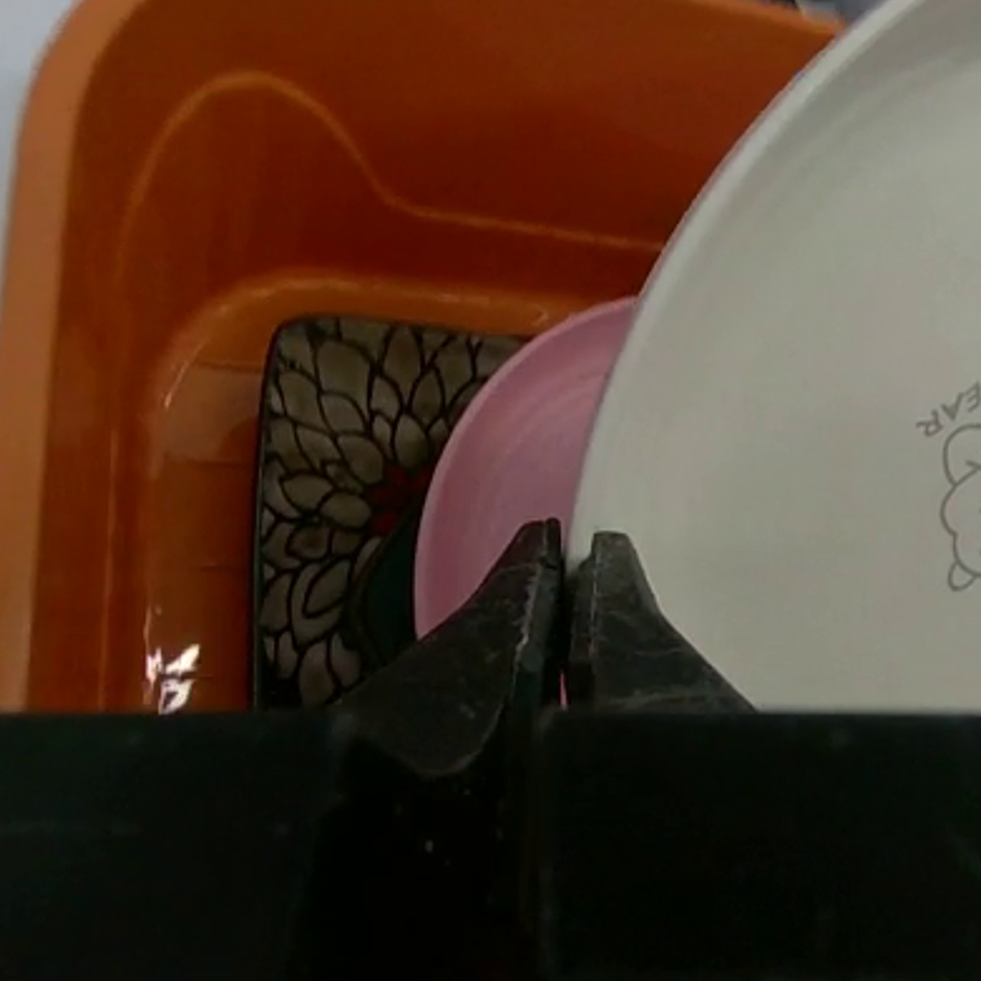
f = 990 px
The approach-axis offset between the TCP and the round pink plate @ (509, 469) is 3.6 in.
